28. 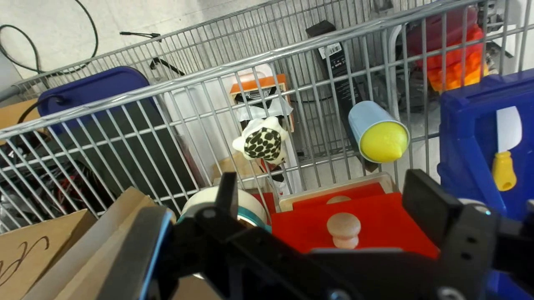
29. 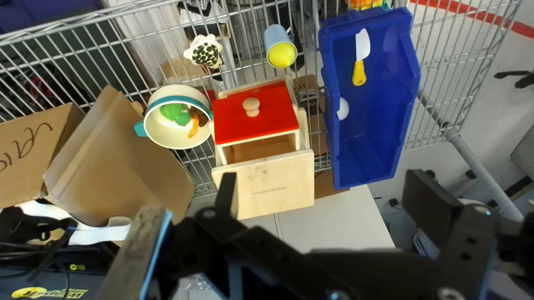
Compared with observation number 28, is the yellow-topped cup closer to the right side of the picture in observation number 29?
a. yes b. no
b

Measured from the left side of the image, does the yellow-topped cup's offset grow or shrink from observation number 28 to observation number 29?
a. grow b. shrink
b

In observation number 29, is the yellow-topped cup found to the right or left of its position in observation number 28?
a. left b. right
a

